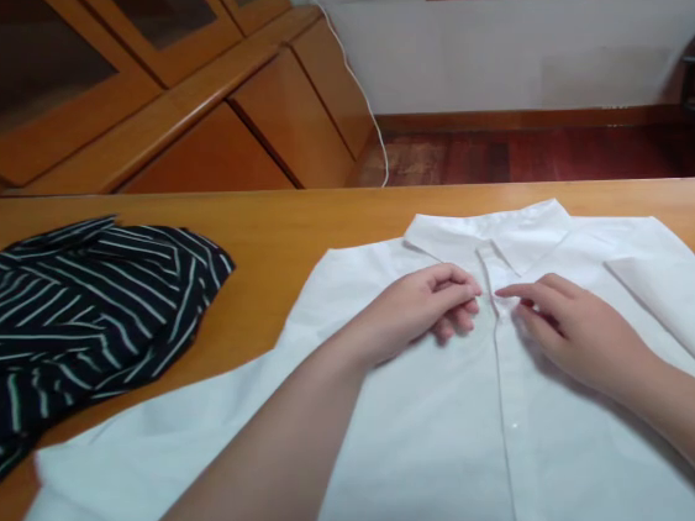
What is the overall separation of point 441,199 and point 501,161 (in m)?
1.148

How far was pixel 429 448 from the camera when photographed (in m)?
0.337

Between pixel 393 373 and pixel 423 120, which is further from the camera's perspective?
pixel 423 120

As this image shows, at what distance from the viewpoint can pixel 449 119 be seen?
1638mm

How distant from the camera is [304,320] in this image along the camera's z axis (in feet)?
1.431

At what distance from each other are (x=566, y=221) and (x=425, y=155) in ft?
4.463

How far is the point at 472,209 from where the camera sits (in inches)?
19.83

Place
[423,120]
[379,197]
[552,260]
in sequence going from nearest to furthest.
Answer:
[552,260], [379,197], [423,120]

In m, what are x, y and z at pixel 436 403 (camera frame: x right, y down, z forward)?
(0.075, 0.156, 0.352)

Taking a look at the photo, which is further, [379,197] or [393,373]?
[379,197]

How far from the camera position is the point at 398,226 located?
531 millimetres

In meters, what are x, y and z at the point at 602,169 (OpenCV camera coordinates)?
(1.046, -0.489, 1.366)

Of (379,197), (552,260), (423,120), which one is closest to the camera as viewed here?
(552,260)

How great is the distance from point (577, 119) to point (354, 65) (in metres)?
0.988

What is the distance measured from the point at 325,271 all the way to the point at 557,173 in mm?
1349

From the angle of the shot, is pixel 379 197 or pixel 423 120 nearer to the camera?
pixel 379 197

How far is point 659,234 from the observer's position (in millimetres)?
349

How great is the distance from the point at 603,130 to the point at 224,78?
1.406 meters

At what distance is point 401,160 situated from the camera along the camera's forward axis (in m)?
1.654

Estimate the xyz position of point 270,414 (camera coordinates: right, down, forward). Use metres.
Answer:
(-0.043, 0.132, 0.322)

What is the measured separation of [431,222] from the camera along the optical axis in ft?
1.449

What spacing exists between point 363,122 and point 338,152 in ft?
0.807

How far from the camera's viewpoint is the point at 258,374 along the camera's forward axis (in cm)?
42.6
